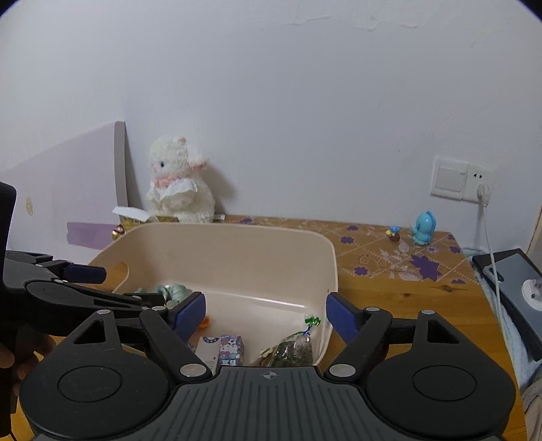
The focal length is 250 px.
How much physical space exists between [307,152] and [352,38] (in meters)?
0.280

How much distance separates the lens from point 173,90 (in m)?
0.520

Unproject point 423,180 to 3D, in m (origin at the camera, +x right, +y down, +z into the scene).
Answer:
(0.345, -0.128, 0.483)

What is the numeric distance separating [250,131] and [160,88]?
0.912ft

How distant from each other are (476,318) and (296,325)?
0.966ft

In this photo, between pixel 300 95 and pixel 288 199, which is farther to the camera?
pixel 288 199

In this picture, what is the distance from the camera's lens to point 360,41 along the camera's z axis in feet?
1.226

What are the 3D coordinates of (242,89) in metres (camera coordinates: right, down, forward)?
(-0.061, -0.328, 0.488)

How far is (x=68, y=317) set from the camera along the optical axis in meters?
0.106

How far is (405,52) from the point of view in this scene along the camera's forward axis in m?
0.357

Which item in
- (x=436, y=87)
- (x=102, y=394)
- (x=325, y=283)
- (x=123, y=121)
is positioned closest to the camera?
(x=102, y=394)

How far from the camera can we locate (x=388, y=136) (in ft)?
1.518

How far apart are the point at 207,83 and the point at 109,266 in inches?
17.61

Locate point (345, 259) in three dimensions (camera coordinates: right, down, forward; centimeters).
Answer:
(13.9, 4.0, 45.7)

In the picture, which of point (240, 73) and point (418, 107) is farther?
point (240, 73)

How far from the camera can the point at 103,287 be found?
1.364 ft

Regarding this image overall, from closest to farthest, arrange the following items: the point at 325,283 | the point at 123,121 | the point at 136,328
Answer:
the point at 136,328 → the point at 325,283 → the point at 123,121

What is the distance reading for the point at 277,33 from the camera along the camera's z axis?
40.5 centimetres

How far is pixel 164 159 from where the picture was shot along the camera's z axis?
0.503 metres

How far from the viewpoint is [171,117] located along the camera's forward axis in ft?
1.829

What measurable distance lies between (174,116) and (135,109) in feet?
0.465

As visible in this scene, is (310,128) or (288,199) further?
(288,199)

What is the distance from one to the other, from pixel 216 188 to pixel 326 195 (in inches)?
10.91
